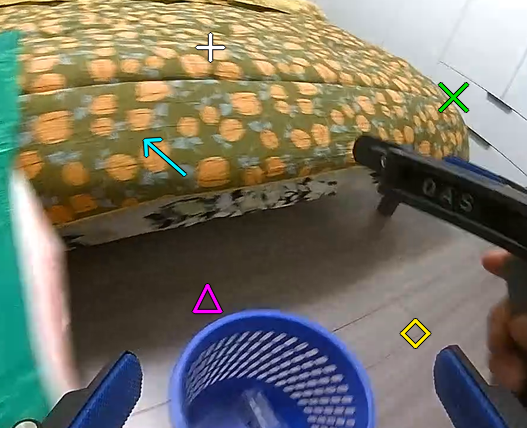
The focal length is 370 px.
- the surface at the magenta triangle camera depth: 77.9 cm
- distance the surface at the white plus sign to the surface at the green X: 145.5 cm
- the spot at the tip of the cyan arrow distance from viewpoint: 47.5 cm
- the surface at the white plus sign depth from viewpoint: 60.6 cm
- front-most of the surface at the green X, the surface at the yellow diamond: the surface at the yellow diamond
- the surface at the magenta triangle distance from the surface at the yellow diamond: 53.8 cm
